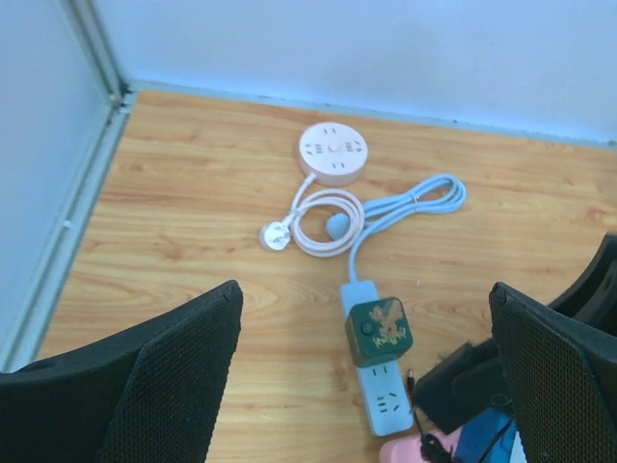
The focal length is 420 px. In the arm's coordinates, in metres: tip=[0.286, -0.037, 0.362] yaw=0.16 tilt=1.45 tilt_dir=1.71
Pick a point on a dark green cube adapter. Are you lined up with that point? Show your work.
Dark green cube adapter: pixel (379, 332)
Where the gripper would land, going straight down: (308, 430)
Offset right in the image ≈ 0.059 m
Offset up in the image ≈ 0.083 m
Image right, in the arm's axes = (cos(yaw), sin(yaw)) = (cos(0.16), sin(0.16)) = (0.987, 0.159)
Image up, in the arm's axes = (-sin(yaw), cos(yaw)) = (-0.159, 0.987)
Move = offset right × image right + offset up × image up = 0.059 × (0.987, 0.159) + 0.083 × (-0.159, 0.987) = (0.045, 0.091) m
Goal = tip + move = (0.286, -0.037) + (0.045, 0.091) = (0.331, 0.054) m
Distance to move = √(0.045² + 0.091²) = 0.102 m
Lined up (within 0.02 m)? 0.102 ≥ 0.02, so no
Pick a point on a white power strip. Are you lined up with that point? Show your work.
White power strip: pixel (384, 395)
Where the gripper would land, going straight down: (308, 430)
Offset right in the image ≈ 0.076 m
Offset up in the image ≈ 0.034 m
Image right, in the arm's axes = (cos(yaw), sin(yaw)) = (cos(0.16), sin(0.16)) = (0.987, 0.159)
Image up, in the arm's axes = (-sin(yaw), cos(yaw)) = (-0.159, 0.987)
Move = offset right × image right + offset up × image up = 0.076 × (0.987, 0.159) + 0.034 × (-0.159, 0.987) = (0.070, 0.046) m
Goal = tip + move = (0.286, -0.037) + (0.070, 0.046) = (0.356, 0.009) m
Distance to move = √(0.070² + 0.046²) = 0.084 m
Lined up (within 0.02 m)? 0.084 ≥ 0.02, so no
